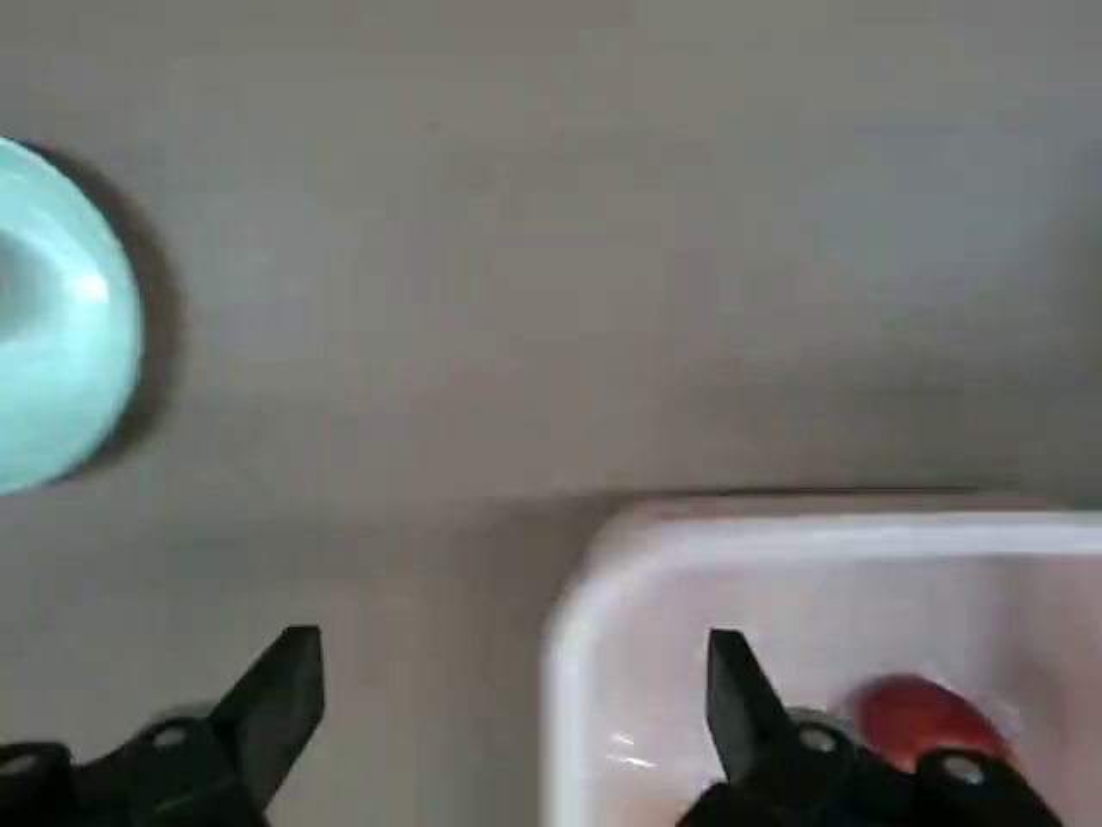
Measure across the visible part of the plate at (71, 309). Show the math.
True size ≈ 15.8 cm
Edge pixels: (71, 181), (71, 467)
Apparent size = 467 - 181 = 286 px
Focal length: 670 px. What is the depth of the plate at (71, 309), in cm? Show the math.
Distance from the camera = focal length · true size / apparent size = 670 · 15.8 / 286 = 37.0 cm
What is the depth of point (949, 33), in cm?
36.9
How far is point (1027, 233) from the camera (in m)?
0.39
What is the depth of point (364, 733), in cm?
42.5
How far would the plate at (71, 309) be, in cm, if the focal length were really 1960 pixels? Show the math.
Distance from the camera = focal length · true size / apparent size = 1960 · 15.8 / 286 = 108.3 cm
